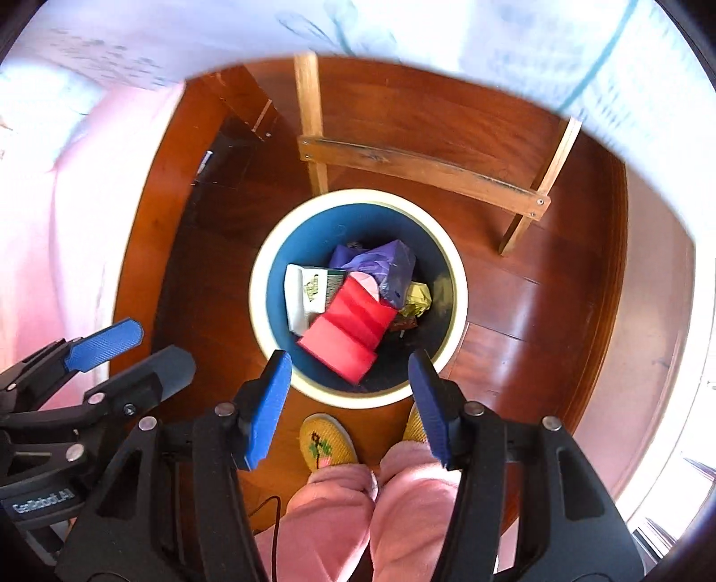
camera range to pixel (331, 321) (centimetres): 37.2
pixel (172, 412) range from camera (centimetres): 63.7
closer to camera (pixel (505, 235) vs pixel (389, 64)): pixel (505, 235)
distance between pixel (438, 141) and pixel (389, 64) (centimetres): 31.1
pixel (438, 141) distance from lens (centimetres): 59.7
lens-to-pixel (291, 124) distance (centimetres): 63.4
